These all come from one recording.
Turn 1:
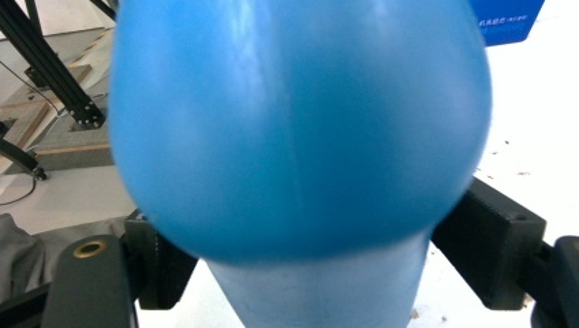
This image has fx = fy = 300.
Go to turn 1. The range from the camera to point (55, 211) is 118.3 cm.
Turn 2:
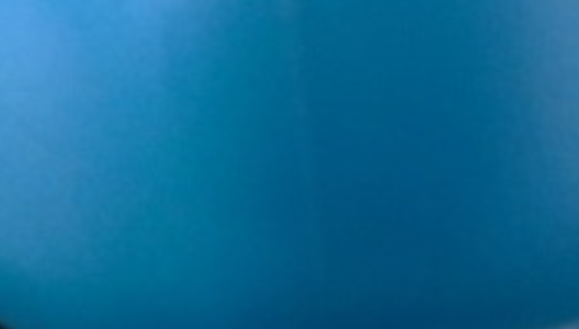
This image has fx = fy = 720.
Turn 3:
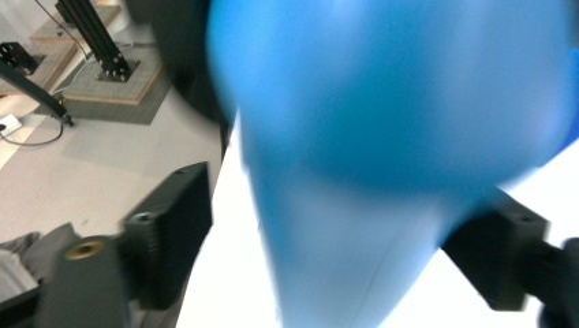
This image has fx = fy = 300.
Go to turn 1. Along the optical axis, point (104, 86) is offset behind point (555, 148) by 158.4 cm.
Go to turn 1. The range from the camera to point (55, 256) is 34.5 cm.
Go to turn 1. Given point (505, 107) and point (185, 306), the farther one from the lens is point (505, 107).
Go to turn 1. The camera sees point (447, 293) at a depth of 16.2 cm.
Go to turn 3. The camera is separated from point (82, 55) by 169.3 cm.
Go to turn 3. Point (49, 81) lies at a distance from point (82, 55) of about 25.0 cm.
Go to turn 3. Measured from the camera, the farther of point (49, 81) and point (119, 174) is point (49, 81).
